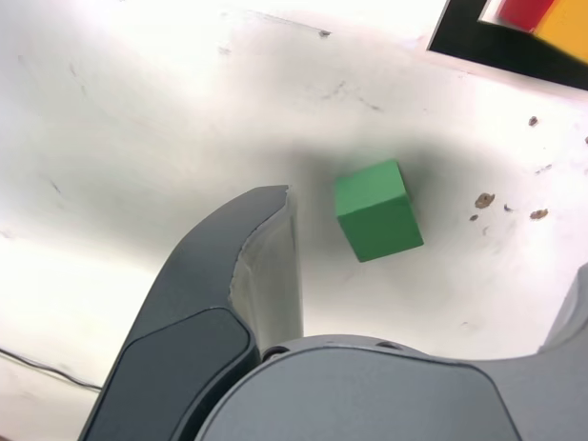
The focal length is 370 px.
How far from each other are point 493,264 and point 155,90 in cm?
25.8

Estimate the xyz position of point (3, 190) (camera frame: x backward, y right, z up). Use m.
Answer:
(-0.260, -0.207, 0.022)

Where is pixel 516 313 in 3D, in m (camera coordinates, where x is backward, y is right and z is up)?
(-0.308, 0.184, -0.078)

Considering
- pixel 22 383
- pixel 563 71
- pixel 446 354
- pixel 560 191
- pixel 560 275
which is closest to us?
pixel 563 71

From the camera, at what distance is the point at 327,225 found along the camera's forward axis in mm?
262

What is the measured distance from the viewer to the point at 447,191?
0.24 meters

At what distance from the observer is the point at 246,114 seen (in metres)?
0.21

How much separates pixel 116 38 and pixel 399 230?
184mm

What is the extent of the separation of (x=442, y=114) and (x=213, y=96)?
0.422ft

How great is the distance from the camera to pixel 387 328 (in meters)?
0.33

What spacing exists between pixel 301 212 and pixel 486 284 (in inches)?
6.22

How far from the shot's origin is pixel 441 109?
0.677 feet

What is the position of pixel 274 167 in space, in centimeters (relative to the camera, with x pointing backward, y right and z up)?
(-23.5, -1.2, 3.4)

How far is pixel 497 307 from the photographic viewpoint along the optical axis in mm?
304

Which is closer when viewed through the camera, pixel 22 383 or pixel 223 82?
pixel 223 82

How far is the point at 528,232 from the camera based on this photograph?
10.06 inches

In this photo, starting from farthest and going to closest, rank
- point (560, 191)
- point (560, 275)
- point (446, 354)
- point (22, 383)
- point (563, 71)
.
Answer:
point (22, 383) → point (446, 354) → point (560, 275) → point (560, 191) → point (563, 71)

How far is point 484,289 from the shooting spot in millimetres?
292

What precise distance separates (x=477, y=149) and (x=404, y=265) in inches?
3.98

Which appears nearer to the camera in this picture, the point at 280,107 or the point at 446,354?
the point at 280,107

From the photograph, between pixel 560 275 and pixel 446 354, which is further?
pixel 446 354

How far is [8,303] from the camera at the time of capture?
1.121 feet

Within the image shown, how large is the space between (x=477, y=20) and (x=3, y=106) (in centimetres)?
26.7
